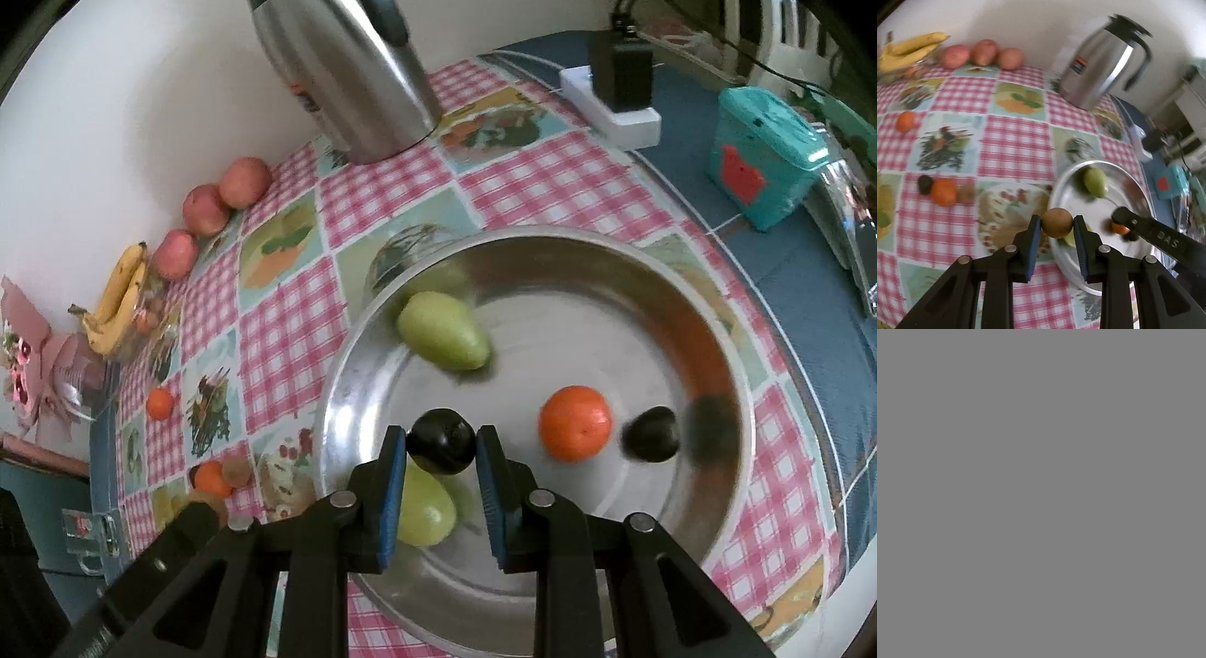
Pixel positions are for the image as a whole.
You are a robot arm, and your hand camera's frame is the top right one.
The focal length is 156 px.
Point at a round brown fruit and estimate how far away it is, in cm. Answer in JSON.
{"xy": [1057, 223], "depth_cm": 11.2}
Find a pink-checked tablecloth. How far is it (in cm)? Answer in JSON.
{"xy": [1014, 141], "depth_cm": 24.1}
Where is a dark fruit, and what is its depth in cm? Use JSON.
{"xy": [925, 184], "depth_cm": 14.4}
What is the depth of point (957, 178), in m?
0.182
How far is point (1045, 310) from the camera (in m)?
0.152
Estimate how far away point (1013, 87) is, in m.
0.290
